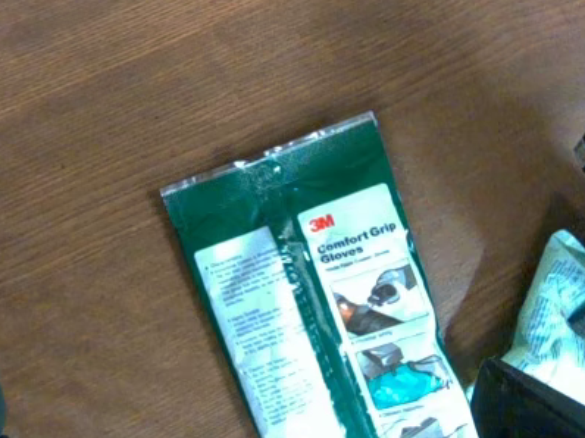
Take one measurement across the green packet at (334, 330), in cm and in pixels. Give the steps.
Real size ≈ 13.0 cm
Endpoints: (232, 368), (428, 297)
Apparent size = √((428 - 232)² + (368 - 297)²) = 208 px
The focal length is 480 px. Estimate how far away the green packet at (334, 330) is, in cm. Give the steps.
Distance = focal length × real size / apparent size = 480 × 13.0 / 208 = 30.0 cm
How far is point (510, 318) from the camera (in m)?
0.329
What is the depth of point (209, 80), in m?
0.319
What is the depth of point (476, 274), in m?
0.328
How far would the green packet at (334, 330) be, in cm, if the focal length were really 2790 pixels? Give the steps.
Distance = focal length × real size / apparent size = 2790 × 13.0 / 208 = 174.4 cm
